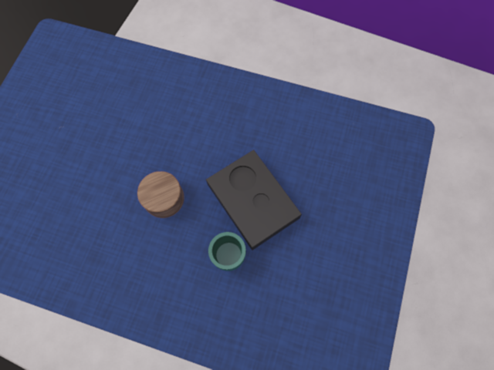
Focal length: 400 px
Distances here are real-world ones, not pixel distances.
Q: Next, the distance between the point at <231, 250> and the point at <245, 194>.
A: Approx. 6.7 centimeters.
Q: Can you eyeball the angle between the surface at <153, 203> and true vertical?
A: Approx. 90°.
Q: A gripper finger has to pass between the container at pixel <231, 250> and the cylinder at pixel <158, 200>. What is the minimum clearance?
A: Approx. 6.1 centimeters.
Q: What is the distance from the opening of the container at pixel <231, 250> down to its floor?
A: Approx. 3.1 centimeters.
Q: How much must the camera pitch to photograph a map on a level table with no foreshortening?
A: Approx. 19°.
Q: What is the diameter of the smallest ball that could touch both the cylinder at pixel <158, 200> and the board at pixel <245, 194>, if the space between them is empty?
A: Approx. 3.0 centimeters.
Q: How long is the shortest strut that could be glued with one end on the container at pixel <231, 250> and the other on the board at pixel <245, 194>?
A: Approx. 0.5 centimeters.
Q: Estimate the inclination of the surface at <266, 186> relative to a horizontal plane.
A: Approx. 0°.
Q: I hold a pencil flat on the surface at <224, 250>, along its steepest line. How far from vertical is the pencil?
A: Approx. 89°.
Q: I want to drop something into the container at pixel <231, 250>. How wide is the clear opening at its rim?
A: Approx. 3.2 centimeters.
